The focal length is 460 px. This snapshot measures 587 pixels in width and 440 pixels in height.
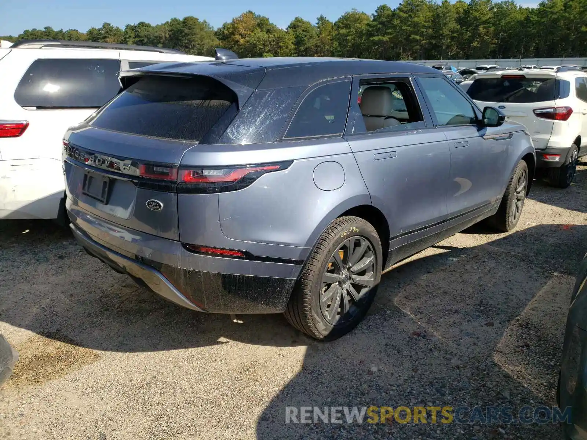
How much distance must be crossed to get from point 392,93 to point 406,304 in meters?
1.70

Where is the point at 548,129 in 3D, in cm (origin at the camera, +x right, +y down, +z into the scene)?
(384, -137, 686)

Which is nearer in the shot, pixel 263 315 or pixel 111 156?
pixel 111 156

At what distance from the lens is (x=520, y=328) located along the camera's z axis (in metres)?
3.27

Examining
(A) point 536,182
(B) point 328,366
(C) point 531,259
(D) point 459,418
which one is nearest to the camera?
(D) point 459,418

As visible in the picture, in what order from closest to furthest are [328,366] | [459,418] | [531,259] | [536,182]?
[459,418] → [328,366] → [531,259] → [536,182]

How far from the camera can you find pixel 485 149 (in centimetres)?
423

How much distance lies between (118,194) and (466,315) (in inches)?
103

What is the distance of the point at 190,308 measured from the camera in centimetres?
277

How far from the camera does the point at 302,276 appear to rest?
273 centimetres

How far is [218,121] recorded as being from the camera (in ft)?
8.18

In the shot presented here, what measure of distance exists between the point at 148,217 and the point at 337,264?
4.03 feet

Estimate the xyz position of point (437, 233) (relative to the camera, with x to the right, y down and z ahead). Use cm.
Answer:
(122, 12, 385)

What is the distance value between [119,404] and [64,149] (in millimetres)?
1773

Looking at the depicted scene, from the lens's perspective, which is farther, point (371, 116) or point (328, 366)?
point (371, 116)

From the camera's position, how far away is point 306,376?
2.79 metres

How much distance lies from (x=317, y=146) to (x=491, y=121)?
2308mm

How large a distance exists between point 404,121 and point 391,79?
1.15ft

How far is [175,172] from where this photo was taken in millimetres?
2348

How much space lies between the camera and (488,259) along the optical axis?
14.8 ft

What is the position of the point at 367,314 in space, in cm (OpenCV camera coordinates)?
(57, 72, 348)

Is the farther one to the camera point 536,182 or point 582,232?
point 536,182

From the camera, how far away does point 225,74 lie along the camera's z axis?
8.72 ft
